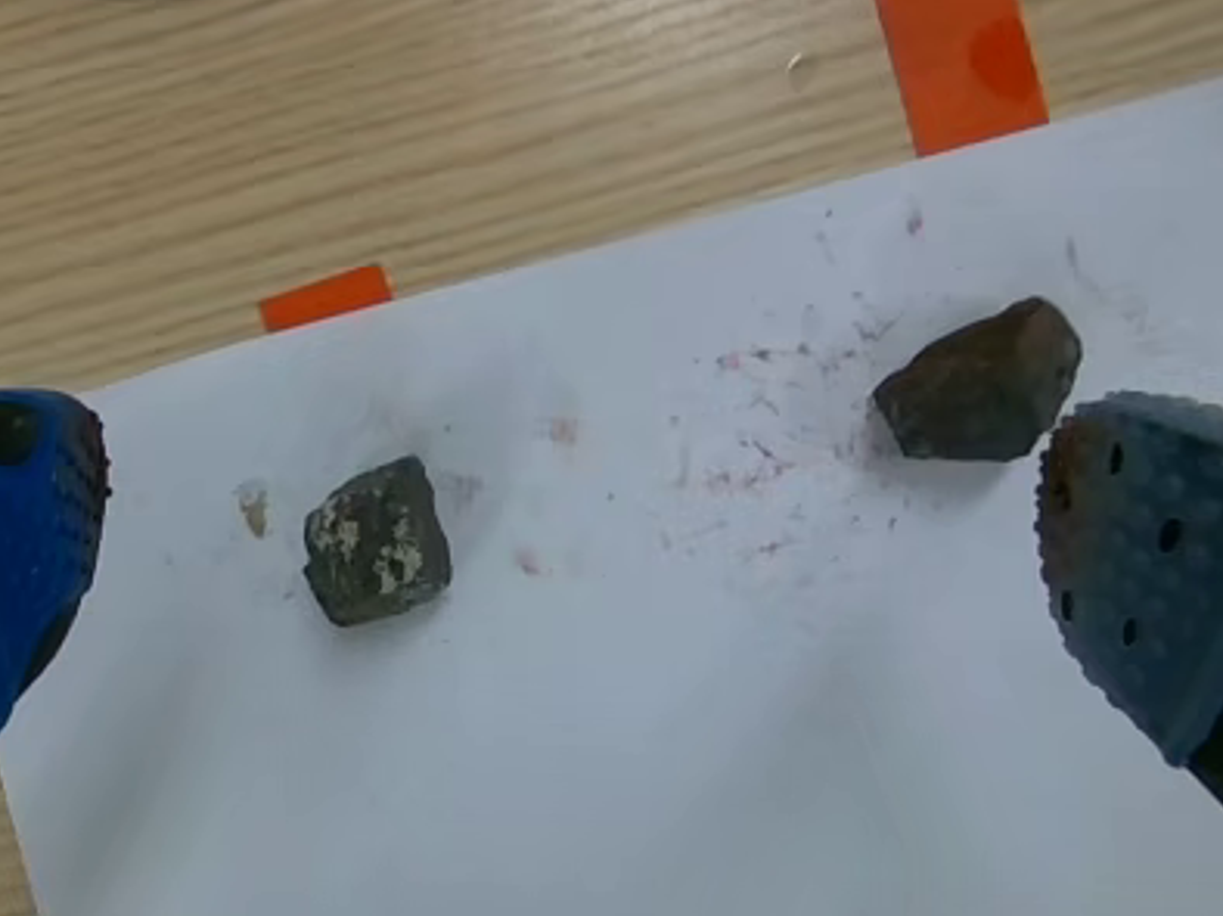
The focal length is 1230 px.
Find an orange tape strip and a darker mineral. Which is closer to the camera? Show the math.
Orange tape strip: pixel (361, 290), depth ≈ 18.9 cm
Darker mineral: pixel (982, 392), depth ≈ 16.5 cm
Depths: 16.5 < 18.9
Closer to the camera: darker mineral
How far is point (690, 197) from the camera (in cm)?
18.5
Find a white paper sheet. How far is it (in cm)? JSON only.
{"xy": [734, 836], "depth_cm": 18.7}
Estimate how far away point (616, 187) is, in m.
0.186
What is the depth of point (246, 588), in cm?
19.1
